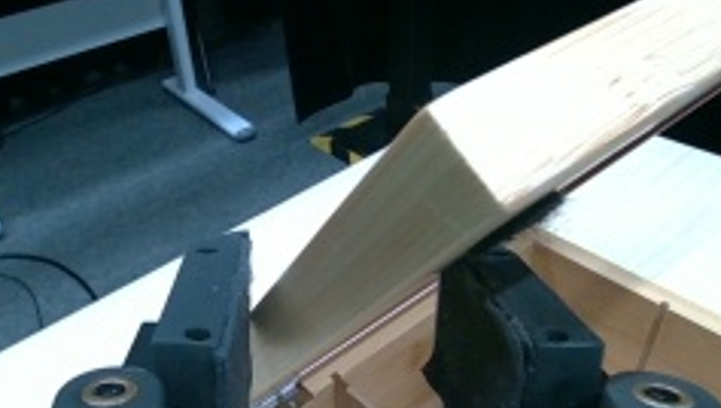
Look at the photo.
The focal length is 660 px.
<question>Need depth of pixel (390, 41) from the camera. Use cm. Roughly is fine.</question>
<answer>~161 cm</answer>
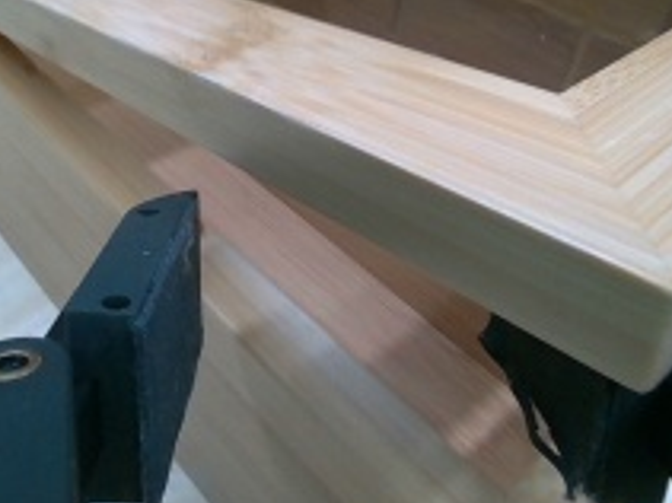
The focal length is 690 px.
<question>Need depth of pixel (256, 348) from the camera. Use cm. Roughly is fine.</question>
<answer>~10 cm</answer>
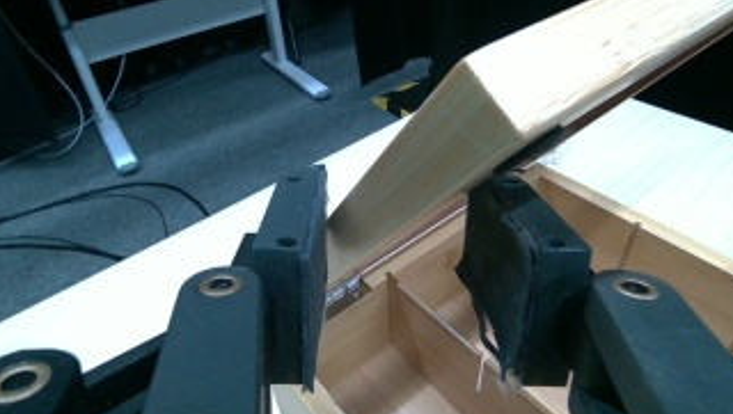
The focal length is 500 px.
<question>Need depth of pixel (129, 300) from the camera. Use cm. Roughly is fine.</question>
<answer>~37 cm</answer>
